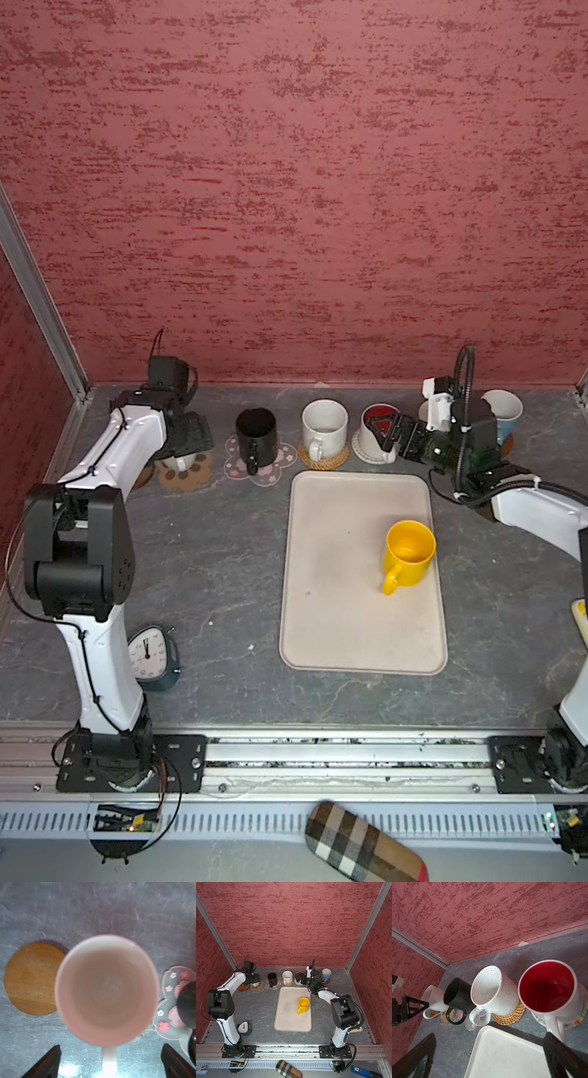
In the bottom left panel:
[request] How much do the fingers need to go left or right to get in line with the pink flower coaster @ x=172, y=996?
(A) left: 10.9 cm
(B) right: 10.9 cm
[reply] (B)
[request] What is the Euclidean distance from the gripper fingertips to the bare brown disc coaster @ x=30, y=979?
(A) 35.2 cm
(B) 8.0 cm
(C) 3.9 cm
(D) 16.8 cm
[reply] (D)
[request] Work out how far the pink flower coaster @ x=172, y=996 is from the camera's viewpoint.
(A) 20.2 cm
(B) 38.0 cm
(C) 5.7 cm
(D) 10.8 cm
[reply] (A)
